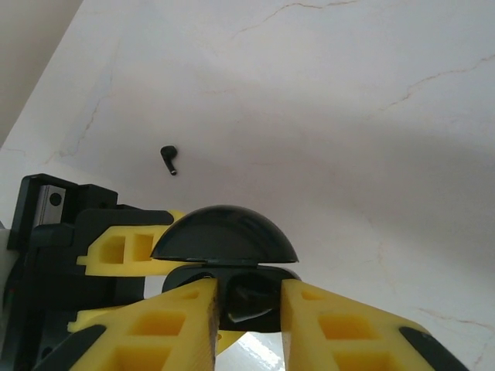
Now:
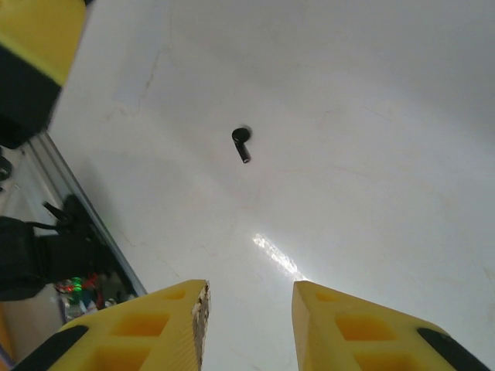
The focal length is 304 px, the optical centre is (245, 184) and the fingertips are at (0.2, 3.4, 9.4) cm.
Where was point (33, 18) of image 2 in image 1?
out of view
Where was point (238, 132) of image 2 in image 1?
[165, 149]
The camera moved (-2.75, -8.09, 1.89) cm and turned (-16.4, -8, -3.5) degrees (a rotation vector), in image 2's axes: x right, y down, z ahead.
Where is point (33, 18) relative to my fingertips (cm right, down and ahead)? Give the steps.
Match in image 1: out of view, so can't triangulate
Estimated depth ≈ 12.0 cm
Right of the camera = (x - centre x) * depth / focal length = (33 - 245) * 12.0 / 304 = -8.4 cm
Down from the camera = (y - centre y) * depth / focal length = (18 - 184) * 12.0 / 304 = -6.6 cm
From the fingertips = (right, down, depth) - fingertips = (-8.4, -6.6, 12.0) - (0.2, 3.4, 9.4) = (-8.6, -10.0, 2.6) cm
If I closed now, would that point be between the fingertips? no
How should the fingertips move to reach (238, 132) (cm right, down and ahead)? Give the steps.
Match in image 1: (165, 149)
Lens distortion: small
Without the rotation = (165, 149) rotated by (16.4, 8, 3.5) degrees = (210, 53)
Shift in y = 53 - 132 = -79 px
Pixels from centre = 53 - 184 = -131 px
Depth = (focal length * move down - pixels from centre * move ahead) / shift = (304 * (-8.09) - (-131) * 1.89) / (-79) = (-2459.36 - (-247.59)) / (-79) = -2211.77 / (-79) = 28.0 cm
Right of the camera = (x - centre x) * depth / focal length = (238 - 245) * 28.0 / 304 = -0.6 cm
Down from the camera = (y - centre y) * depth / focal length = (132 - 184) * 28.0 / 304 = -4.8 cm
From the fingertips = (right, down, depth) - fingertips = (-0.6, -4.8, 28.0) - (0.2, 3.4, 9.4) = (-0.8, -8.2, 18.6) cm
If I closed now, would that point be between the fingertips? no
